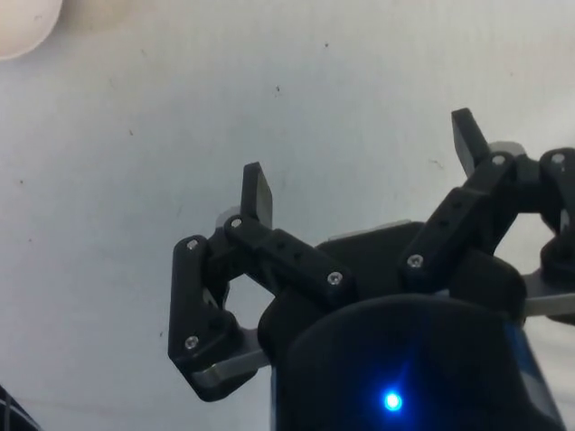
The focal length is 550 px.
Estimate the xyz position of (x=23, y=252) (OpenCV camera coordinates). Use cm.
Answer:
(-25.8, 3.6, 54.3)

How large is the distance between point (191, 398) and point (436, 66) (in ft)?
1.626

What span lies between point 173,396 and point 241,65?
0.446 metres

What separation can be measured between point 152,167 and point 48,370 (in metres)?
0.337

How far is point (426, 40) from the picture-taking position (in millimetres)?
407

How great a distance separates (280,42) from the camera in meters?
0.410

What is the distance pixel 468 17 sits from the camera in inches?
15.62

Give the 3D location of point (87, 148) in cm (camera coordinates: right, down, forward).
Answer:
(-16.9, -5.6, 46.9)

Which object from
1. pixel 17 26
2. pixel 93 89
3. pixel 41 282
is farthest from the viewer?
pixel 41 282

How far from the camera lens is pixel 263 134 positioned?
45.7 cm

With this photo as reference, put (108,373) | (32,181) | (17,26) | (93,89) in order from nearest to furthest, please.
1. (17,26)
2. (93,89)
3. (32,181)
4. (108,373)

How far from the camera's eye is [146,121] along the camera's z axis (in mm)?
452

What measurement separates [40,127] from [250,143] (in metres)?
0.173

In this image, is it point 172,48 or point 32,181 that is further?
point 32,181

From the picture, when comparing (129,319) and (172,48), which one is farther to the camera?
(129,319)

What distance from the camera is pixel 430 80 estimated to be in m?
0.426

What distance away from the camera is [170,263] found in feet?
1.801

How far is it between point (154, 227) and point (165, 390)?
0.263 m

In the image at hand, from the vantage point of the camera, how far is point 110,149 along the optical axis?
469 mm

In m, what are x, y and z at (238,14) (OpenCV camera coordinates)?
(-0.035, -0.144, 0.398)

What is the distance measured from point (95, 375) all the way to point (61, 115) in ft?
1.155

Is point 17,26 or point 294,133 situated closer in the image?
point 17,26

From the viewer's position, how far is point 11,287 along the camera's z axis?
22.61 inches
